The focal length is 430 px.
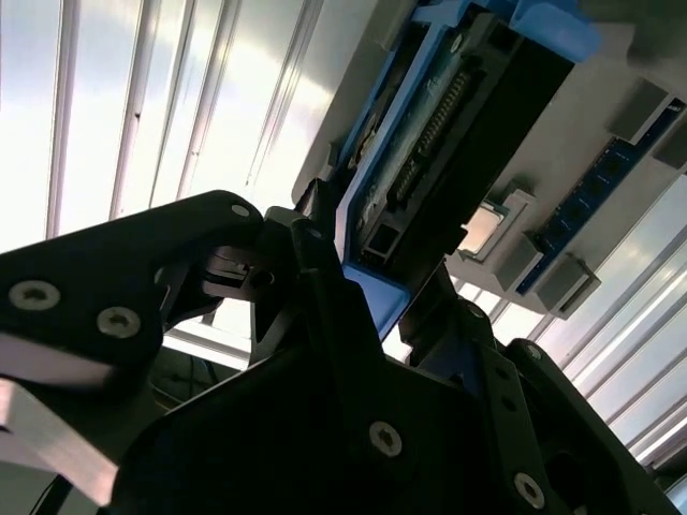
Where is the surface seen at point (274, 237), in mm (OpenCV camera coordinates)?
(-17, -5, 108)

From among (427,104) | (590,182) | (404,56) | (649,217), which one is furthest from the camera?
(649,217)

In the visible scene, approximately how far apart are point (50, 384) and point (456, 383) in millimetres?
79

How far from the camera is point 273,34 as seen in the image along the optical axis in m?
0.231

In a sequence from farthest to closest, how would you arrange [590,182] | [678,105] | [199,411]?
1. [590,182]
2. [678,105]
3. [199,411]

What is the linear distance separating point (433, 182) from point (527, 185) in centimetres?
18.3

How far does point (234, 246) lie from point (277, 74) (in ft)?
0.574

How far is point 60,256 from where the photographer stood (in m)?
0.071

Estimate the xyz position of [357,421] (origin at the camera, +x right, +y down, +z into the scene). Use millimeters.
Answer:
(3, 25, 65)

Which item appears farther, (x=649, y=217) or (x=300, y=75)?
(x=649, y=217)

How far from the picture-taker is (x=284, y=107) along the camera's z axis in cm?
25.1

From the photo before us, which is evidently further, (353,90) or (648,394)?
(648,394)

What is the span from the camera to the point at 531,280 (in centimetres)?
26.7

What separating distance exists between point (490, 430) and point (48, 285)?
78mm

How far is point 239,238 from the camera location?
0.328 feet

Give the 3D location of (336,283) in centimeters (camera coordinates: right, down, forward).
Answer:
(-0.1, 0.6, 9.4)

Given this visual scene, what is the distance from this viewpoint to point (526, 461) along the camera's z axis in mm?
72

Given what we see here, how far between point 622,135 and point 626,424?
283mm

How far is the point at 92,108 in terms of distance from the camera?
0.831ft

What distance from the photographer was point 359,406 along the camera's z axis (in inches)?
2.65

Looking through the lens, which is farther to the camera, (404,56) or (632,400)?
(632,400)

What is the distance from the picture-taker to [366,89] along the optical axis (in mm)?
235

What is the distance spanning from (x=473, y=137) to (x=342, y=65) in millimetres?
162
